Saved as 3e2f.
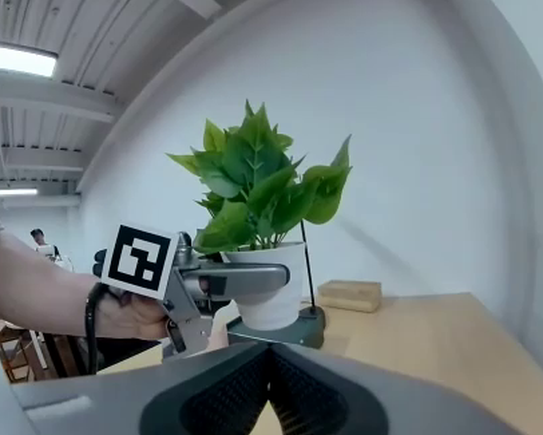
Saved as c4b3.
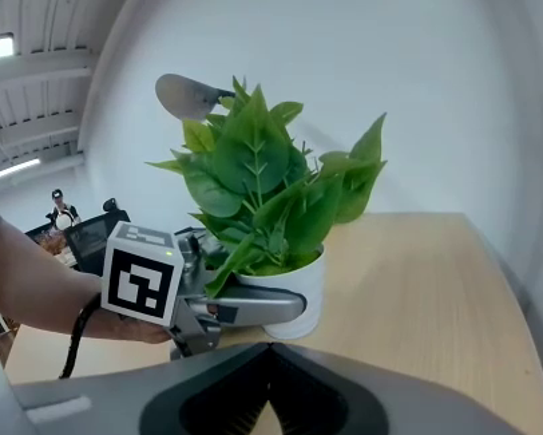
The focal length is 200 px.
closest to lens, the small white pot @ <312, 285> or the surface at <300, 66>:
small white pot @ <312, 285>
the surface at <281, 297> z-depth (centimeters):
17.3
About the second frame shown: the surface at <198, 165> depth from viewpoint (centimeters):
17.7
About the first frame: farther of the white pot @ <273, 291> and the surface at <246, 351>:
white pot @ <273, 291>
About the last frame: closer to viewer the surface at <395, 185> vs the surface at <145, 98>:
surface at <395, 185>
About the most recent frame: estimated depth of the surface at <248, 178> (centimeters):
17.1
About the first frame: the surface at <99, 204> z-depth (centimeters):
236.9
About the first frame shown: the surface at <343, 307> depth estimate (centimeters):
63.9
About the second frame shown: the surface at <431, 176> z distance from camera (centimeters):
49.3
